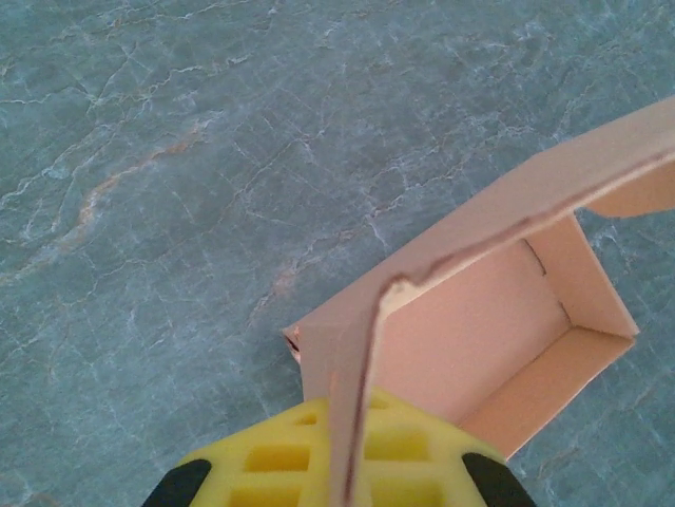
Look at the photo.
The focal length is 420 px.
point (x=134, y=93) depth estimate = 242mm
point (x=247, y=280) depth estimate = 229mm
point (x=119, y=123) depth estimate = 237mm
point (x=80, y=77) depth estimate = 239mm
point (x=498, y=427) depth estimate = 197mm
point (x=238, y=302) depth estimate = 226mm
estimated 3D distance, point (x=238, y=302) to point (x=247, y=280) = 13mm
